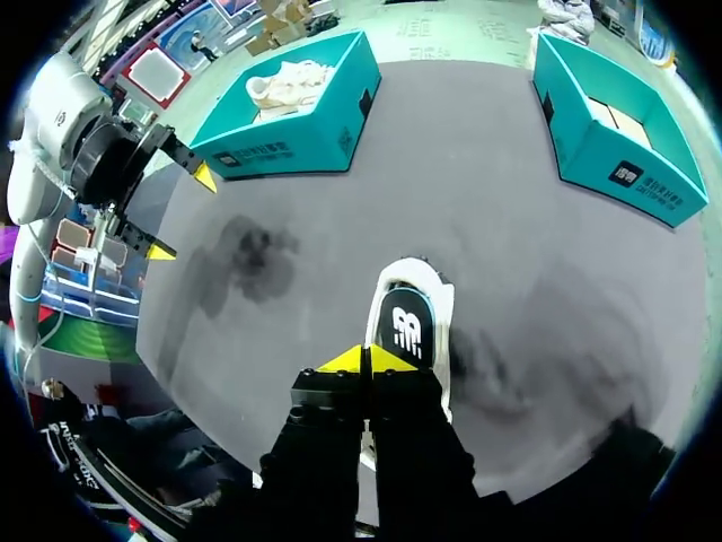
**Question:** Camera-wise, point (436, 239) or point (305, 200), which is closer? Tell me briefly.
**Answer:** Point (436, 239), by the look of it.

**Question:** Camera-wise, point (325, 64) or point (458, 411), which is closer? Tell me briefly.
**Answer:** Point (458, 411), by the look of it.

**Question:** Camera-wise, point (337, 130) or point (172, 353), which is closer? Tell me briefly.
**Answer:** Point (337, 130), by the look of it.

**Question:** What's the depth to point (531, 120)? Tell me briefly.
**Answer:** It's 12.2 inches away.

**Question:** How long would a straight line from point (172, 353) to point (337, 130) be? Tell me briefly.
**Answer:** 25.3 inches or so.

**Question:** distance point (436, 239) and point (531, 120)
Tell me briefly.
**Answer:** About 12.5 inches.

